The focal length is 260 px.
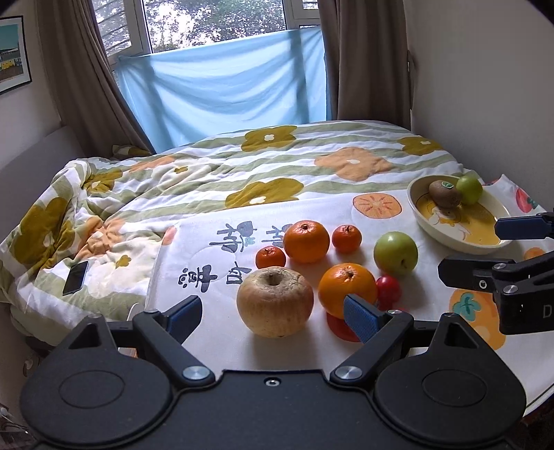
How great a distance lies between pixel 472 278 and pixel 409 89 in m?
1.601

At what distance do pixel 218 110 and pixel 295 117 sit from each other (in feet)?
1.634

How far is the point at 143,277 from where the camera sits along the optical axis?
0.599 m

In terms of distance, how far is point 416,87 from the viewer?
3.789ft

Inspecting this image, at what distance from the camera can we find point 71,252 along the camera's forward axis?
27.80 inches

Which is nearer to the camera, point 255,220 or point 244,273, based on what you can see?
point 244,273

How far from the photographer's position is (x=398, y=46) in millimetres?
1058

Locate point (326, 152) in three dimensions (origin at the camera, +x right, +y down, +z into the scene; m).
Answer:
(0.225, -0.368, 1.017)

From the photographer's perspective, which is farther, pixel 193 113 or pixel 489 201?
pixel 193 113

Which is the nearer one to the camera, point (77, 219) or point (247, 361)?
point (247, 361)

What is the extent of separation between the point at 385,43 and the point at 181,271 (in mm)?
1604

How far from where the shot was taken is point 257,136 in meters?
1.220

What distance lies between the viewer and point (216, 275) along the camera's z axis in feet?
1.090

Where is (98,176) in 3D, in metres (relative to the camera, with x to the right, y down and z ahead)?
(-0.890, -0.328, 1.072)

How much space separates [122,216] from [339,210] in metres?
0.833

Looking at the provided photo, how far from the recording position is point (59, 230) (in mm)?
710

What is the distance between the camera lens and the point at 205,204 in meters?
0.846

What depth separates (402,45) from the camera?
1036mm

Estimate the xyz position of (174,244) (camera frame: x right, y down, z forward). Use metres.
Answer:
(-0.155, 0.007, 0.389)

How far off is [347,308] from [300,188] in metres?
0.700

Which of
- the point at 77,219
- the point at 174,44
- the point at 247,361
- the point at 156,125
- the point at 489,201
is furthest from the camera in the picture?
the point at 156,125

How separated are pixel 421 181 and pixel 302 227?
0.253 meters

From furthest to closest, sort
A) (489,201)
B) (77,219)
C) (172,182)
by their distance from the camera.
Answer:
1. (172,182)
2. (77,219)
3. (489,201)
